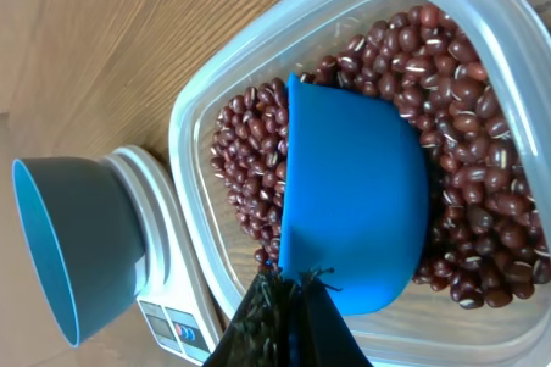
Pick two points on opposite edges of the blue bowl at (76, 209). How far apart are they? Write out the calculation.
Physical size: about 13.9 cm
Edges: (58, 157), (110, 320)
Size in the image = sqrt((110 - 58)^2 + (320 - 157)^2) = 171 px
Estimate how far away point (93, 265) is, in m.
0.289
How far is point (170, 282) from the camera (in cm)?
35.8
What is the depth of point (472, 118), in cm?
10.7
